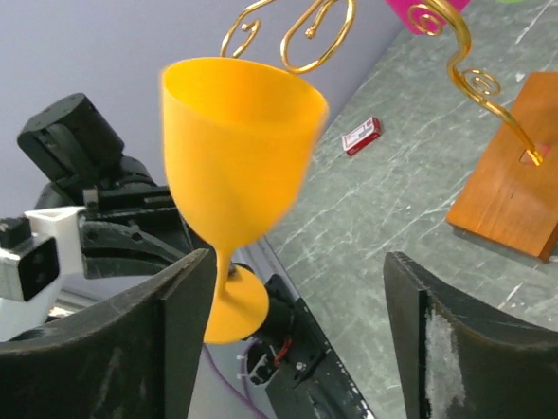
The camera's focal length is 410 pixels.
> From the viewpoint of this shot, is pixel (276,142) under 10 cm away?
no
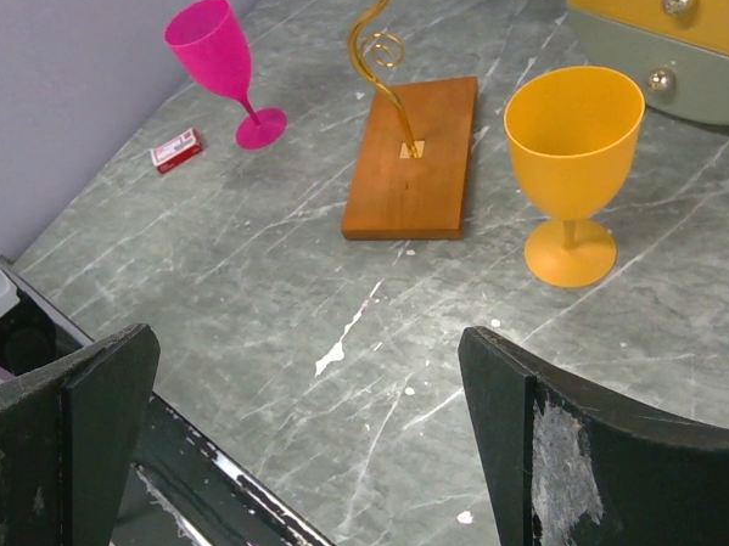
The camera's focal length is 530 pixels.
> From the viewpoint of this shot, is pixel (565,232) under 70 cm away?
yes
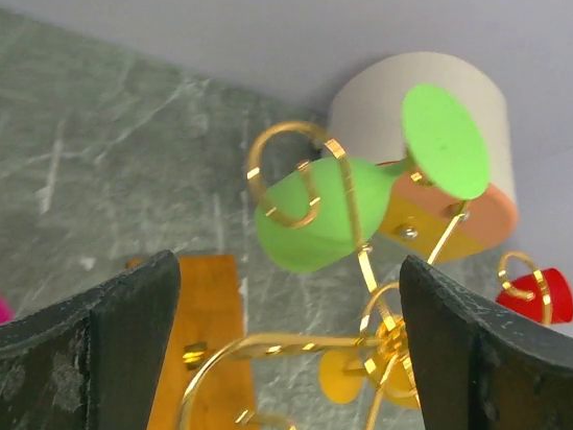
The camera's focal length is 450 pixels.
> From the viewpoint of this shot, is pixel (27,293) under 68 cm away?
yes
